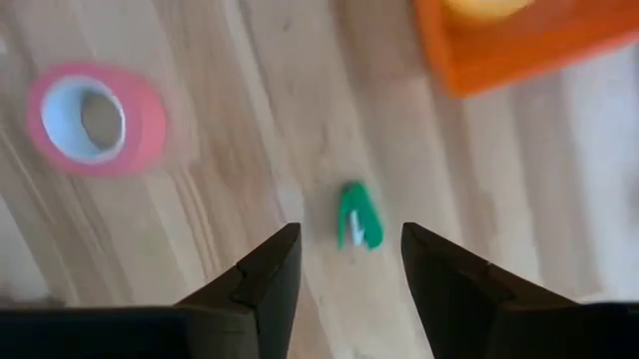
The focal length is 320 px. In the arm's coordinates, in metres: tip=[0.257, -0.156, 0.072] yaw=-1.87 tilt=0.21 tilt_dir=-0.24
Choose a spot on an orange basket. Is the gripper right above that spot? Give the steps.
Orange basket: pixel (484, 56)
Going straight down, the gripper lands at: (345, 189)
Gap right in the image ~ 0.057 m
Gap up in the image ~ 0.067 m
Image right, in the arm's axes = (cos(yaw), sin(yaw)) = (cos(-1.87), sin(-1.87)) = (-0.295, -0.956)
Image up, in the arm's axes = (-sin(yaw), cos(yaw)) = (0.956, -0.295)
Move = gap right * image right + gap up * image up = 0.057 * (-0.295, -0.956) + 0.067 * (0.956, -0.295) = (0.047, -0.074) m
New position = tip + move = (0.257, -0.156) + (0.047, -0.074) = (0.304, -0.230) m
Length of the move = sqrt(0.047**2 + (-0.074)**2) = 0.088 m
Lined up (within 0.02 m)? 0.088 >= 0.02, so no
